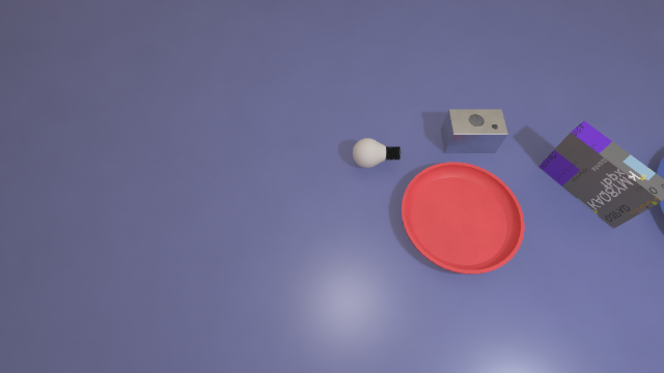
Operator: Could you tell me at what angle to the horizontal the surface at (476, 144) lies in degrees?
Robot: 90
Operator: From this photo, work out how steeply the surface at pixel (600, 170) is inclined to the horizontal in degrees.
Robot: 90
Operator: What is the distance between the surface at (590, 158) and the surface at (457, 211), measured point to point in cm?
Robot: 14
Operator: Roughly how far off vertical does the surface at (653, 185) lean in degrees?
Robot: 89
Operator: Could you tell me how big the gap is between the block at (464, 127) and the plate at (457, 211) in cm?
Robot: 2
